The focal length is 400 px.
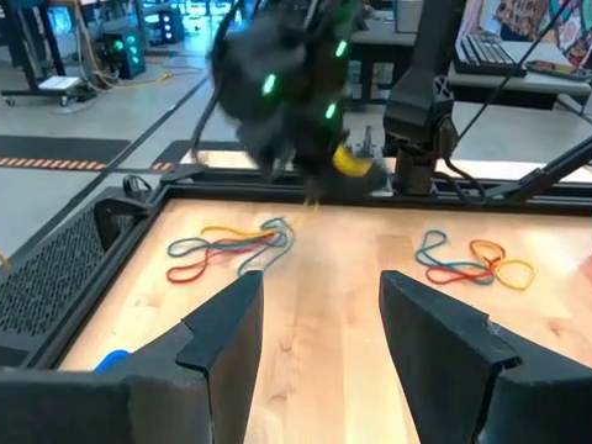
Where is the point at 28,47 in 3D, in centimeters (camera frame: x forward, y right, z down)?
(373.5, -255.1, -166.7)

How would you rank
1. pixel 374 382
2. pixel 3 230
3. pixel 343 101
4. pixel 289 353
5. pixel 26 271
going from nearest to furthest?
pixel 374 382, pixel 289 353, pixel 343 101, pixel 26 271, pixel 3 230

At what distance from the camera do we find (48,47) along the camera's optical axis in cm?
389.5

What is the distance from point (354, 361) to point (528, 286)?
0.230 m

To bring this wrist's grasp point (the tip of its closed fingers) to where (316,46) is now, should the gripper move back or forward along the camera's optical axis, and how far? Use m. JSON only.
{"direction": "forward", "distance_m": 0.230}

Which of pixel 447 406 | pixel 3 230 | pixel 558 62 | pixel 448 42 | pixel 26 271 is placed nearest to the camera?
pixel 447 406

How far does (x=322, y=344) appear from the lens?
1.230ft

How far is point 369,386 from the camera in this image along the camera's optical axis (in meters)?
0.337

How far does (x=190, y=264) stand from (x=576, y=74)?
0.991m

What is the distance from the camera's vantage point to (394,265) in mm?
475

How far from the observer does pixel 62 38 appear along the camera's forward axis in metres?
4.068

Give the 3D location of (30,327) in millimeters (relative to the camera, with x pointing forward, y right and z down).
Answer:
(733, -501, 199)

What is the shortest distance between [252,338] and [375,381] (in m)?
0.290

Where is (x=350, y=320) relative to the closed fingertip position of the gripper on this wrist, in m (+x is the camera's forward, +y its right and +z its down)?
(0.292, 0.047, 0.078)

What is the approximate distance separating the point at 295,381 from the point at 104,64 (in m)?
4.878

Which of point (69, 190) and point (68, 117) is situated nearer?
point (69, 190)

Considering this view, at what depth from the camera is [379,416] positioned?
0.315 meters

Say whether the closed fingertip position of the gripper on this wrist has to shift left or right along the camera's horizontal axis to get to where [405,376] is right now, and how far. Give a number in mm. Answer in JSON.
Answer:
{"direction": "right", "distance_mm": 17}

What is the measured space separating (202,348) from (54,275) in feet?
3.122

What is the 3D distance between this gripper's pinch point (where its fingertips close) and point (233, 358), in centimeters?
4.4

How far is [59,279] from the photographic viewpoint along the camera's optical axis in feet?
2.777

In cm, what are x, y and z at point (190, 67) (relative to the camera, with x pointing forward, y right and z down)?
(499.4, -132.7, -194.4)

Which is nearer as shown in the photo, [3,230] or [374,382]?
[374,382]

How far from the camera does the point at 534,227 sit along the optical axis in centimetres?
54.3

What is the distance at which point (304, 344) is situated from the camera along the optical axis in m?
0.375

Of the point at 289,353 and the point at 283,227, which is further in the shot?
the point at 283,227

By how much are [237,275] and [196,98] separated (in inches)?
150.51
